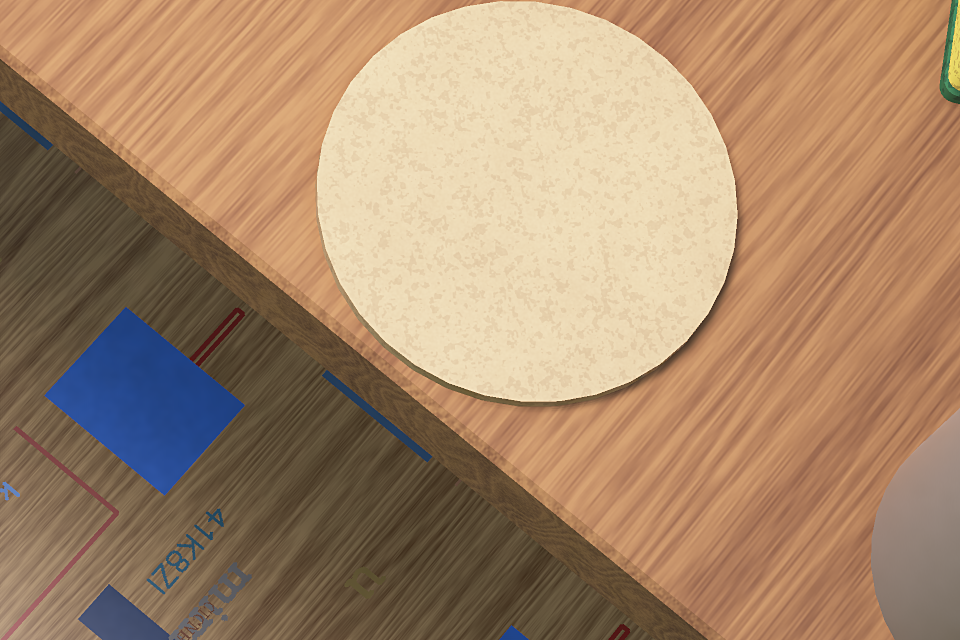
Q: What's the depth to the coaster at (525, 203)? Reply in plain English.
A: Looking through the camera, the coaster at (525, 203) is about 67.4 centimeters away.
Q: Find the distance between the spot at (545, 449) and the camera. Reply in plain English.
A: The depth of the spot at (545, 449) is 66.1 centimeters.
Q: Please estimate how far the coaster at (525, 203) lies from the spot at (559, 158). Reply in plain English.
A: distance from the coaster at (525, 203) to the spot at (559, 158) is roughly 1.4 centimeters
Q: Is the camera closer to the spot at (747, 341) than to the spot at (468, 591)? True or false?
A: True
